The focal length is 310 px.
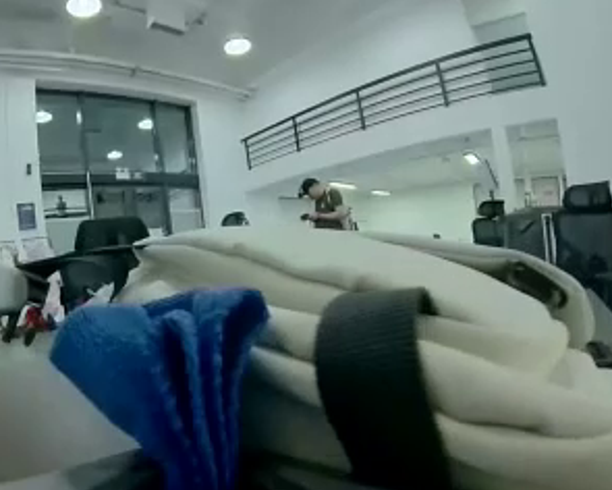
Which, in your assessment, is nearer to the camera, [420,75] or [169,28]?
[169,28]

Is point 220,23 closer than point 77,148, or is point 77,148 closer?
point 77,148

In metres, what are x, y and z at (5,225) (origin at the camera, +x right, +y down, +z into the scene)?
(-4.478, -0.490, 3.336)

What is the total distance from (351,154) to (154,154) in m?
3.830

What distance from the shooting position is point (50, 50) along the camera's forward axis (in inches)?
151.52

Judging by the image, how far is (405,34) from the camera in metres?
5.254

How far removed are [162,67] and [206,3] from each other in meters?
1.642

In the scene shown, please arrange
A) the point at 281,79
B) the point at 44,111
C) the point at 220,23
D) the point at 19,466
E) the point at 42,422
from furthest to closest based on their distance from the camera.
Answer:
the point at 281,79 → the point at 220,23 → the point at 44,111 → the point at 42,422 → the point at 19,466

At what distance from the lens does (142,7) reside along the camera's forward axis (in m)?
4.161

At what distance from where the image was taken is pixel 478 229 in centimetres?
343.7

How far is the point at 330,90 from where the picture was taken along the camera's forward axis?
6.102 m

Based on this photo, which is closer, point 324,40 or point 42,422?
point 42,422

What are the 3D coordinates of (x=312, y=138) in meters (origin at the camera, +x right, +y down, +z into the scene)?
(0.179, -2.138, 6.390)

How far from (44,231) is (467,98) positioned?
6.968 metres

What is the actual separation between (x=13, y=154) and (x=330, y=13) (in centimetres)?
626.5

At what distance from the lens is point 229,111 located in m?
7.071

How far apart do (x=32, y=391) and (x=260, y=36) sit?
7.333m

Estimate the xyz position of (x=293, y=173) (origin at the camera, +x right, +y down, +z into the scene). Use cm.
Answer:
(-22.6, -149.0, 663.2)

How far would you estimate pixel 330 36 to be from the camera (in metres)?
6.075

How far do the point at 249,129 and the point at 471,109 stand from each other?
4.624 metres

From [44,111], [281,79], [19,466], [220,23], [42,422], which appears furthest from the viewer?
[281,79]

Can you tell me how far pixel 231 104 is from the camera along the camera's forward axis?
7.141 metres

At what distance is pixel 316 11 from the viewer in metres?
5.626
